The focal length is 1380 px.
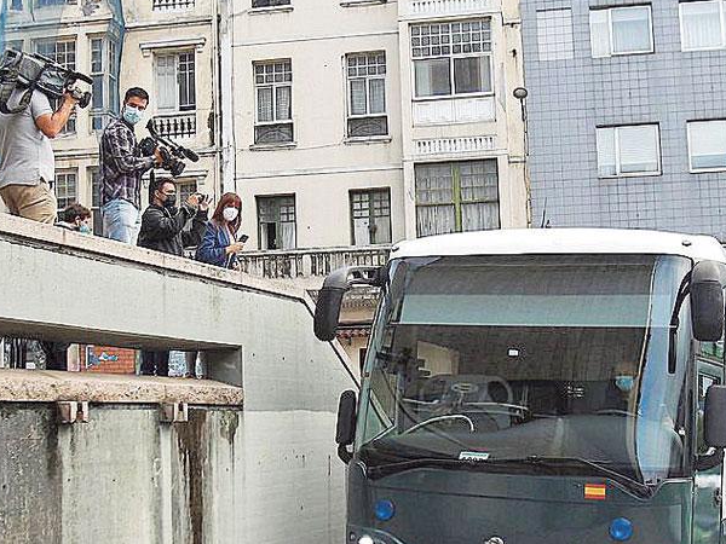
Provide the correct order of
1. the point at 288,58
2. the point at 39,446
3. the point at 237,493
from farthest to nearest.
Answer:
1. the point at 288,58
2. the point at 237,493
3. the point at 39,446

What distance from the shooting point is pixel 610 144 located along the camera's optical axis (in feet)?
106

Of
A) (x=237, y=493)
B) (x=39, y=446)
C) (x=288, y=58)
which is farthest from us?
(x=288, y=58)

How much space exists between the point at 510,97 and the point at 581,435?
76.3ft

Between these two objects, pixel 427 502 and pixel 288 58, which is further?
pixel 288 58

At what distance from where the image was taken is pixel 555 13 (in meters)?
33.1

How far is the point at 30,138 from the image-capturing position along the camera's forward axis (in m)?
9.84

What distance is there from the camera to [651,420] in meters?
9.03

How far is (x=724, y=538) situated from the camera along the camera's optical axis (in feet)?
32.5

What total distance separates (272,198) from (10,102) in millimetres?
22546

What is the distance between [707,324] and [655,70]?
958 inches

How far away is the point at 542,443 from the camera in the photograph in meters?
9.11

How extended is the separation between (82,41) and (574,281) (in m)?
23.3

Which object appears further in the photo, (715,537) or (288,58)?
(288,58)

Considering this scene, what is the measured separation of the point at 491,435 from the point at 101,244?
300cm

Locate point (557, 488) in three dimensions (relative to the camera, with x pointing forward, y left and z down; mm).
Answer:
(9000, -1265, 1415)

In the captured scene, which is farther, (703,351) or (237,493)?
(237,493)

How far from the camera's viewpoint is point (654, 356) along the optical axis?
363 inches

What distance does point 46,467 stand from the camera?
872 centimetres

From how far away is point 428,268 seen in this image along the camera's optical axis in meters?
10.1

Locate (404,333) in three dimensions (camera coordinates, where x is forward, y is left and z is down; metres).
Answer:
(9.86, -0.30, 0.44)

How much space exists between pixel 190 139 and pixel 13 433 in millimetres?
24466

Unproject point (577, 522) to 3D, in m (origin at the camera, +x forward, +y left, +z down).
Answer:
(8.94, -1.39, 1.62)
